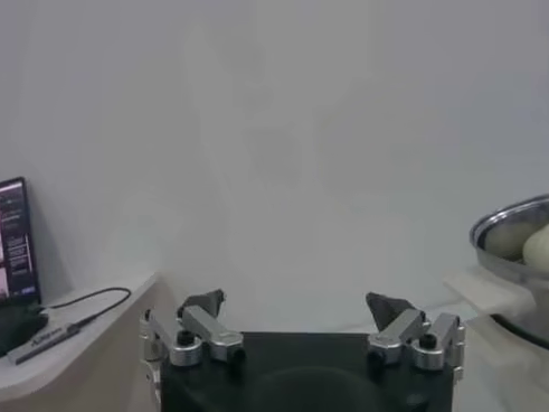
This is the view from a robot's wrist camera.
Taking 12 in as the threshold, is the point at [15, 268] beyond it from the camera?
yes
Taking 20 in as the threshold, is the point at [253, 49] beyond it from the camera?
yes
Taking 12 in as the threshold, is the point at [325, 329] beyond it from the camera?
yes
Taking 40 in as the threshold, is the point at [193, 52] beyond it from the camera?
no
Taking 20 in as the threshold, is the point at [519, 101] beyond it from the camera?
yes
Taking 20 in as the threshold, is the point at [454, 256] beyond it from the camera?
yes
